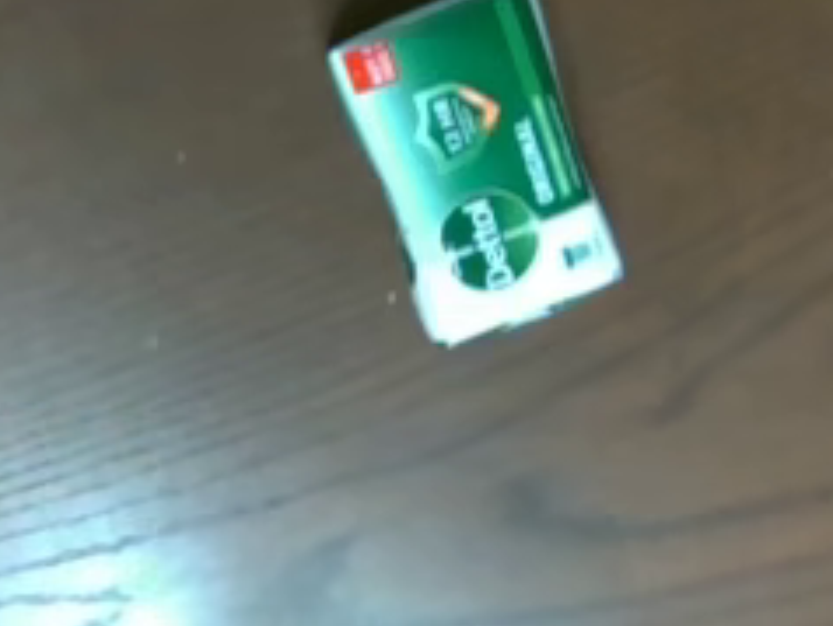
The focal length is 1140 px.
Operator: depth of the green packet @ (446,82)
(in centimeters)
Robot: 29.2
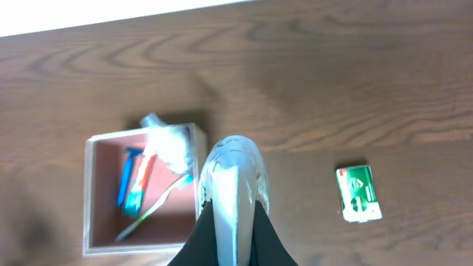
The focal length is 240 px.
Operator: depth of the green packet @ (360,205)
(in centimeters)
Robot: 39.6
